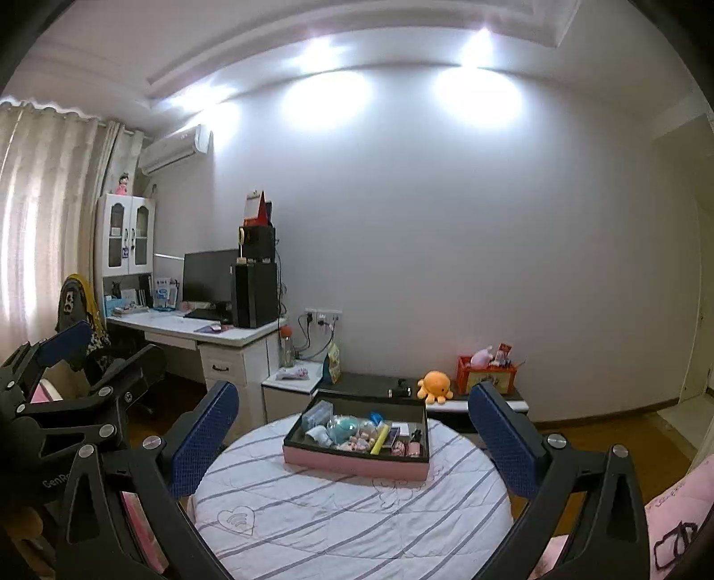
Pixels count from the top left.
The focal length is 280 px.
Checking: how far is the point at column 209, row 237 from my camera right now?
Roughly 72.8 in.

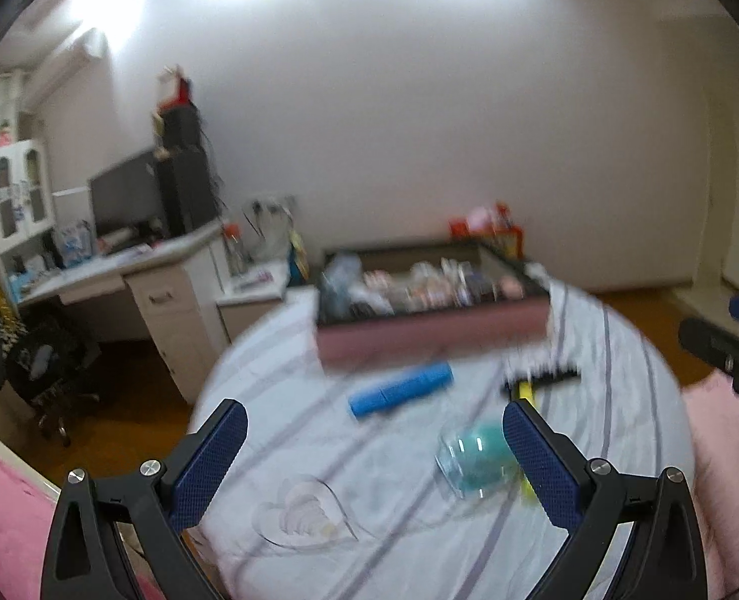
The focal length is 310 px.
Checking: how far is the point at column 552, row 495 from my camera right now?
Roughly 2.4 in.

